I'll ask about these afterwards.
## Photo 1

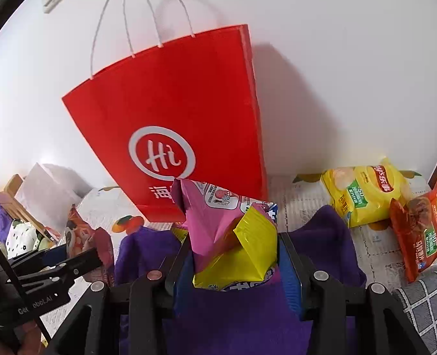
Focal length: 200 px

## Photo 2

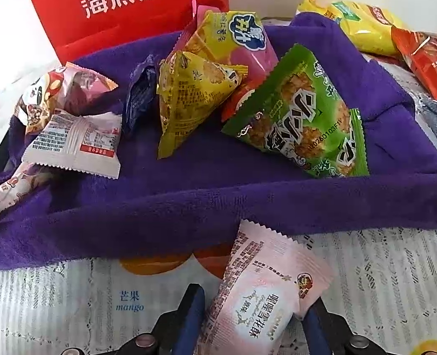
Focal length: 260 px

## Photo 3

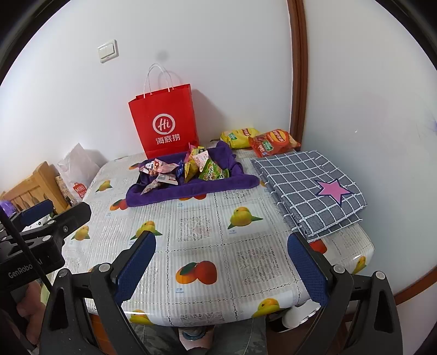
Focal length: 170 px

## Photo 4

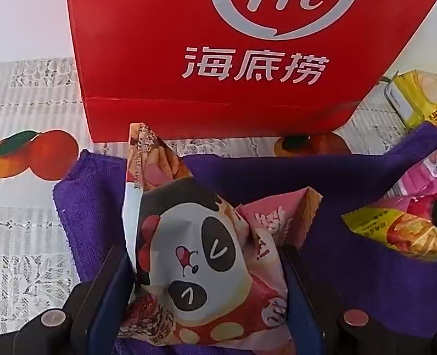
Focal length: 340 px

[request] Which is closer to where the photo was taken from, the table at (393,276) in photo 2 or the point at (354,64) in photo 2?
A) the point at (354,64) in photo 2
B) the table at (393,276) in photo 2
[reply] B)
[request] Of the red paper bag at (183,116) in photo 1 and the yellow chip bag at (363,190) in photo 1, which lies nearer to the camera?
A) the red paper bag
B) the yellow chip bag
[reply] A)
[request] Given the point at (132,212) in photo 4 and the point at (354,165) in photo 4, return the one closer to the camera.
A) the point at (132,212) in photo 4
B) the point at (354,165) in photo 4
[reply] A)
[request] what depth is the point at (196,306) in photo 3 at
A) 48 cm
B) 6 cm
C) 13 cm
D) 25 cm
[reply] D)
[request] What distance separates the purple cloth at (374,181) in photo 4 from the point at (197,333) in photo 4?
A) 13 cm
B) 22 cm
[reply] B)
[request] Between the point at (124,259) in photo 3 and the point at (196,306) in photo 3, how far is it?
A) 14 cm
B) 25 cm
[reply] B)
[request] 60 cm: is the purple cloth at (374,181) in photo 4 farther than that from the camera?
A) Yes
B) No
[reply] B)
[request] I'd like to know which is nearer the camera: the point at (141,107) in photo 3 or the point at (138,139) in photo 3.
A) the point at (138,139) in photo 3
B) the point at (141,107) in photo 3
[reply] B)
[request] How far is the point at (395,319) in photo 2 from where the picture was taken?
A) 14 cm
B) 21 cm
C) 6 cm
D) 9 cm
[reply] D)
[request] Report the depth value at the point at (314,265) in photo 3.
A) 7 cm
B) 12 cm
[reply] A)
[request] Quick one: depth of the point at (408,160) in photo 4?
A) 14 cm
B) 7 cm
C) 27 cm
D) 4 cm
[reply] C)
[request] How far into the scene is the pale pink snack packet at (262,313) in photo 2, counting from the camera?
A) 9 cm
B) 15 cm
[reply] A)
